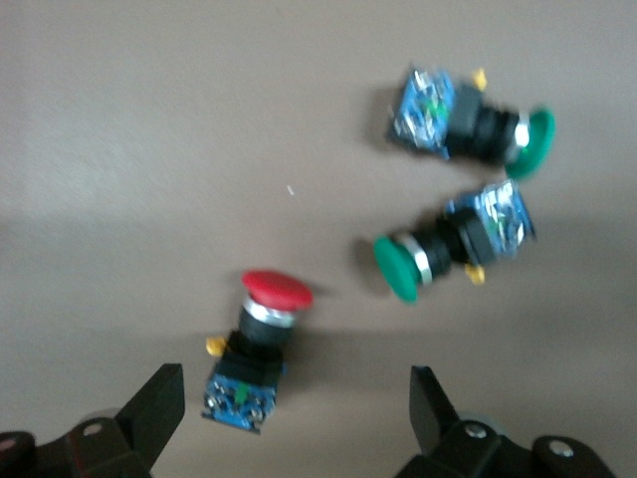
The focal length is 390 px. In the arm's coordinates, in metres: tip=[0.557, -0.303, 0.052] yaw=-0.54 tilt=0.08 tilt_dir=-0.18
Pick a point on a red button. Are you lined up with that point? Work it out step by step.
Red button: at (261, 340)
Spot straight below the gripper: (296, 345)
Gap right in the picture ≈ -0.017 m
Gap up in the picture ≈ 0.013 m
Picture right, in the arm's axes = (cos(yaw), sin(yaw)) = (cos(-0.54), sin(-0.54)) = (0.858, -0.514)
Picture up, in the arm's axes = (-sin(yaw), cos(yaw)) = (0.514, 0.858)
Move = gap right × picture right + gap up × picture up = -0.017 × (0.858, -0.514) + 0.013 × (0.514, 0.858) = (-0.008, 0.020) m
New position = tip + move = (0.557, -0.303) + (-0.008, 0.020) = (0.549, -0.283) m
Length of the move = √((-0.008)² + 0.020²) = 0.022 m
Lined up (within 0.02 m)? 0.022 ≥ 0.02, so no
